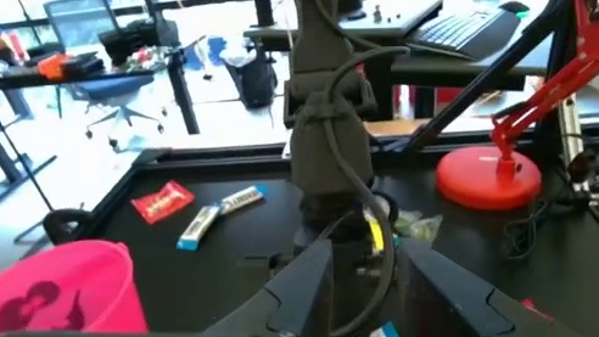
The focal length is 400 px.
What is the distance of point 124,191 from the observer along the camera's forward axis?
0.71 metres

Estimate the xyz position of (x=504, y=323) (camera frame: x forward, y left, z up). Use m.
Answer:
(0.059, -0.032, -0.024)

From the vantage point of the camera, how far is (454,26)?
1046mm

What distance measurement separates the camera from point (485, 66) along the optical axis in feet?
2.83

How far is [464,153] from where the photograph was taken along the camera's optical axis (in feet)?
2.03

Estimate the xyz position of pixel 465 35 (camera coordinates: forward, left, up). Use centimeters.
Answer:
(97.3, -41.1, 32.7)

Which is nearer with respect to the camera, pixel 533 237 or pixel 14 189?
pixel 533 237

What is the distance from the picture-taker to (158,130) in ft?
10.59

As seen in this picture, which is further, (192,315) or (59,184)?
(59,184)

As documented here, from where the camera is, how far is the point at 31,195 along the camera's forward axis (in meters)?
2.58

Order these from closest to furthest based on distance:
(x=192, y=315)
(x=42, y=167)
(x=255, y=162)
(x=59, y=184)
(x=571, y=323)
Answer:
(x=571, y=323), (x=192, y=315), (x=255, y=162), (x=59, y=184), (x=42, y=167)

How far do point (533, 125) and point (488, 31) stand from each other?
0.46 m

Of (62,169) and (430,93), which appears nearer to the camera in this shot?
(430,93)

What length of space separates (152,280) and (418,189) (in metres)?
0.40

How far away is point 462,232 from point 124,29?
2.06 metres

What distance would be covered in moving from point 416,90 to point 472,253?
0.72m

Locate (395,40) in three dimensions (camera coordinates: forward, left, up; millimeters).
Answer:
(945, -228, 303)

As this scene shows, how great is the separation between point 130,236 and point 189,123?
1.90 meters

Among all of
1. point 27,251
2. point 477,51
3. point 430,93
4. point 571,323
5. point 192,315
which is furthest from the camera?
point 27,251

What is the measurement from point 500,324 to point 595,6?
0.39m

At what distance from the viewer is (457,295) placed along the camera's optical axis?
69 mm

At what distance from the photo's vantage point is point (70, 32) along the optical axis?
9.903ft

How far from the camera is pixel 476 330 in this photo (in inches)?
2.33
